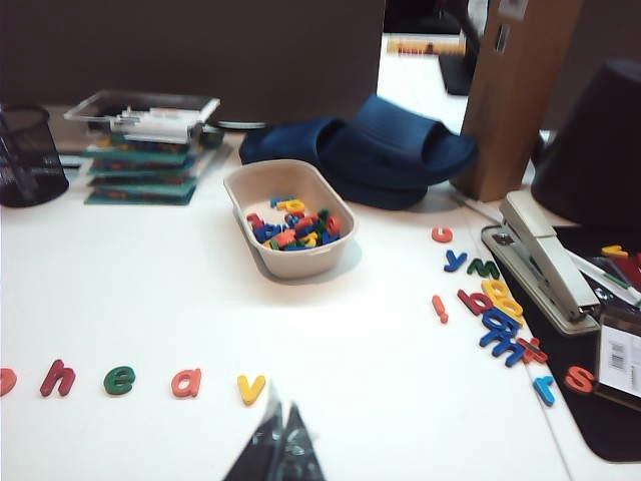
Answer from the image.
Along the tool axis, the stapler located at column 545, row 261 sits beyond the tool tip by 29.9 centimeters.
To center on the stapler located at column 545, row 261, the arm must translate right.
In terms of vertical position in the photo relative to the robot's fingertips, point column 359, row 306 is further up.
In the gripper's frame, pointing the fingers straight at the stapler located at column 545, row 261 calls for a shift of 20.9 centimeters right and 16.1 centimeters down.
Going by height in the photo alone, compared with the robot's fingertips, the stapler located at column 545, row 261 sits higher.
